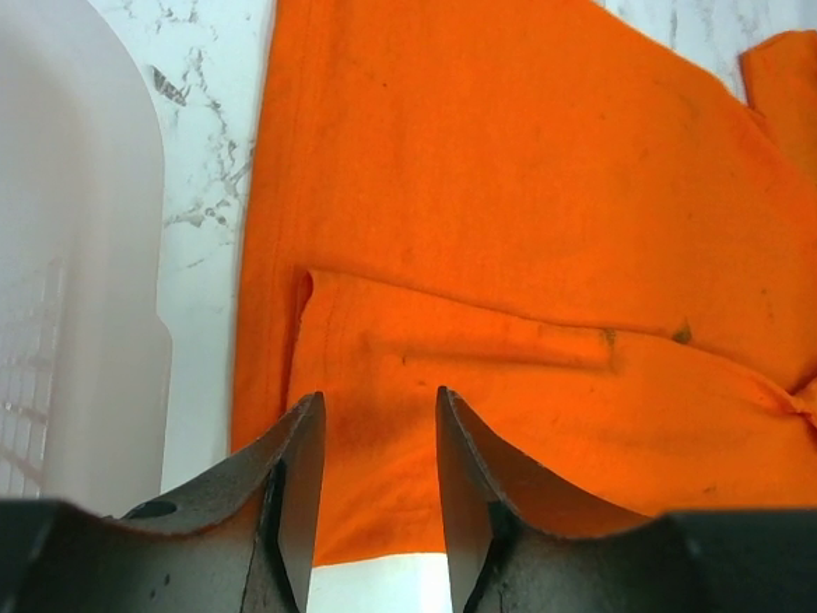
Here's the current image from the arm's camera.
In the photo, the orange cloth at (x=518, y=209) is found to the right of the gripper.
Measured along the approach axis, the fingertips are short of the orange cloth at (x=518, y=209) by 0.148m.
